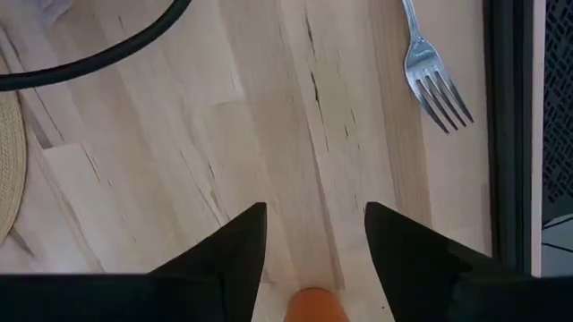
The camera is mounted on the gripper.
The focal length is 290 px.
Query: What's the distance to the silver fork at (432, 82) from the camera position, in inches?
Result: 8.7 inches, roughly.
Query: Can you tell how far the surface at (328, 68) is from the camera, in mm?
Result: Estimated at 220 millimetres.
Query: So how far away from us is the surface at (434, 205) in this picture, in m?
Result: The camera is 0.254 metres from the surface at (434, 205).
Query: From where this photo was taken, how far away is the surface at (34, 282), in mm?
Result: Depth: 34 millimetres.
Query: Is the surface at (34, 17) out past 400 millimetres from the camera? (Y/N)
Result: N
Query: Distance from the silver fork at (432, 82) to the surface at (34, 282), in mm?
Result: Somewhere around 245 millimetres.
